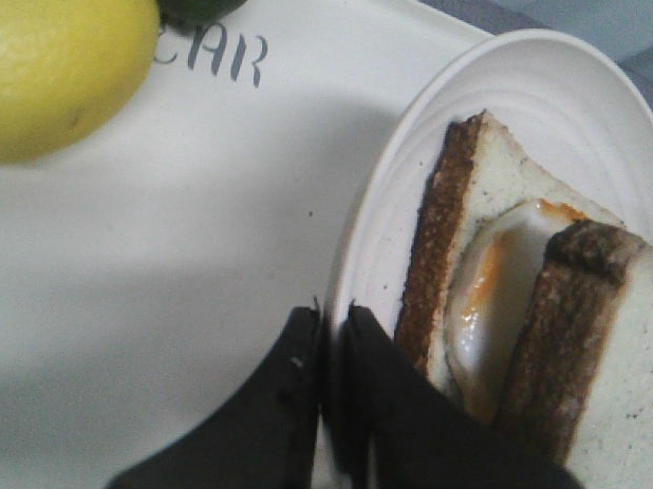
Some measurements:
Which sits in front relative to the camera, the point at [424, 142] or the point at [257, 37]? Answer in a sentence. Answer: The point at [424, 142] is nearer.
Estimate the true distance between the point at [34, 259] and the point at [257, 37]. Answer in a sentence. Answer: I'd say 0.157 metres.
Report the point-to-point distance between the point at [445, 109] and the point at [407, 271]. Answer in a sentence. Answer: The distance is about 0.052 metres.
Depth to the point at [316, 399], please. Tell me briefly. Answer: About 0.103 metres.
Tell me the distance between the camera and the point at [407, 271]. Answer in a sentence. Answer: Its depth is about 0.164 metres.
Work out how far the point at [445, 109] is from the camera's viewpoint. Answer in a sentence. Answer: It's roughly 0.160 metres from the lens.
